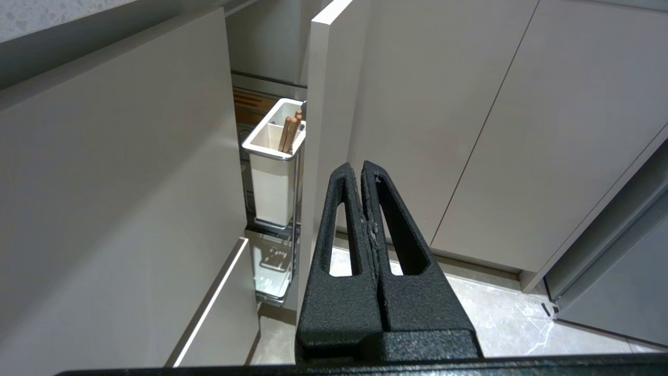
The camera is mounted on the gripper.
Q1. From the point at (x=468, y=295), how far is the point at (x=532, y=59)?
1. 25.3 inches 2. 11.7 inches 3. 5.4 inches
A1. 1.

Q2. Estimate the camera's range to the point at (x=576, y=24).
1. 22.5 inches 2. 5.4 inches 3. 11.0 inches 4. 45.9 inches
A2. 1.

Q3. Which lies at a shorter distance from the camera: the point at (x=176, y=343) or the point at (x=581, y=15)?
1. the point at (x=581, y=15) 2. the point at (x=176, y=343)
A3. 2.

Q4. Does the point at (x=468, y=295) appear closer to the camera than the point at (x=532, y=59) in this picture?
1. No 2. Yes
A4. 1.

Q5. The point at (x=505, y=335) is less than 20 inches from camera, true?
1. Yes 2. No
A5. 2.

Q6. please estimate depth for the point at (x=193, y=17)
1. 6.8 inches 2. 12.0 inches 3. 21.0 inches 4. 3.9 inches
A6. 2.

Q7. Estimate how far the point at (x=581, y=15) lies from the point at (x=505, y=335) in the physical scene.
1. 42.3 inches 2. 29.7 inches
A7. 2.

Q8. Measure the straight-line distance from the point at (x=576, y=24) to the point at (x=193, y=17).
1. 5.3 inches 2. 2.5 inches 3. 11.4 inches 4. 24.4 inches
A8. 4.

